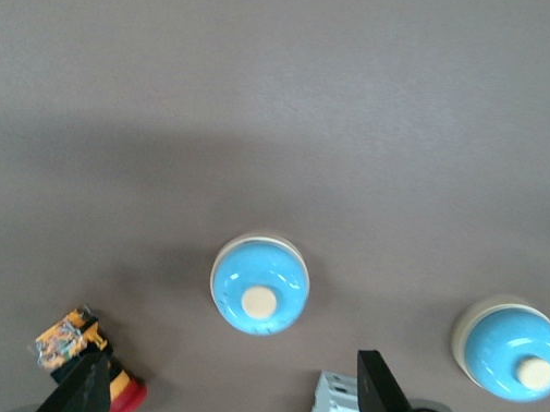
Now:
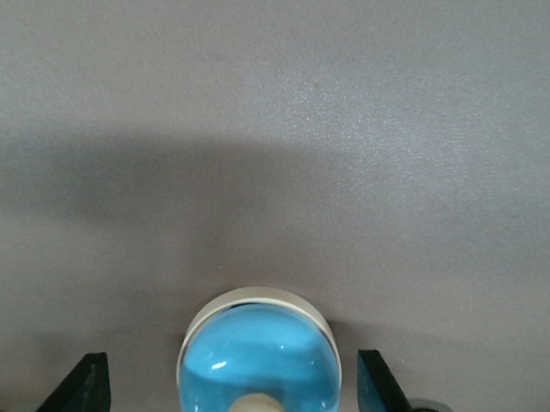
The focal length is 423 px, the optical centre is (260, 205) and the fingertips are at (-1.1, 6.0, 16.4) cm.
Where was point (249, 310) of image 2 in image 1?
[254, 243]
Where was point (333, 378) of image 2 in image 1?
[304, 281]
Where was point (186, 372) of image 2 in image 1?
[217, 278]
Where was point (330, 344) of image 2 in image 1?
[303, 266]
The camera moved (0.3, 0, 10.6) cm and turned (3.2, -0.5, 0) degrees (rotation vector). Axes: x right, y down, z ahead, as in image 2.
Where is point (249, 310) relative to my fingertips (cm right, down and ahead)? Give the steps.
In image 1: (254, 243)
Lens distortion: small
With the camera's turn undone = (254, 243) rotated by (-3.2, 0.5, 0) degrees = (258, 267)
Parallax in y = 267 - 310 = -43 px
Pixels from centre = 267 - 205 = 62 px
Depth = (focal length * move down - pixels from centre * move ahead) / parallax = (423 * 0 - 62 * 10.6) / (-43) = (0 - 657.2) / (-43) = -657.2 / (-43) = 15.3 cm
Right of the camera = (x - centre x) * depth / focal length = (249 - 260) * 15.3 / 423 = -0.4 cm
Down from the camera = (y - centre y) * depth / focal length = (310 - 205) * 15.3 / 423 = 3.8 cm
From the fingertips = (right, down, depth) - fingertips = (-0.4, 3.8, 15.3) - (-1.1, 6.0, 16.4) = (0.7, -2.2, -1.1) cm
Would the fingertips close on that exact spot? no
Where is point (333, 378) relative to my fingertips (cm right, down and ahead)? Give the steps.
In image 1: (304, 281)
Lens distortion: small
With the camera's turn undone = (304, 281) rotated by (-3.2, 0.5, 0) degrees = (308, 306)
Parallax in y = 306 - 378 = -72 px
Pixels from centre = 306 - 205 = 101 px
Depth = (focal length * move down - pixels from centre * move ahead) / parallax = (423 * 0 - 101 * 10.6) / (-72) = (0 - 1070.6) / (-72) = -1070.6 / (-72) = 14.9 cm
Right of the camera = (x - centre x) * depth / focal length = (333 - 260) * 14.9 / 423 = 2.6 cm
Down from the camera = (y - centre y) * depth / focal length = (378 - 205) * 14.9 / 423 = 6.1 cm
From the fingertips = (right, down, depth) - fingertips = (2.6, 6.1, 14.9) - (-1.1, 6.0, 16.4) = (3.7, 0.1, -1.5) cm
Would the fingertips close on that exact spot? maybe
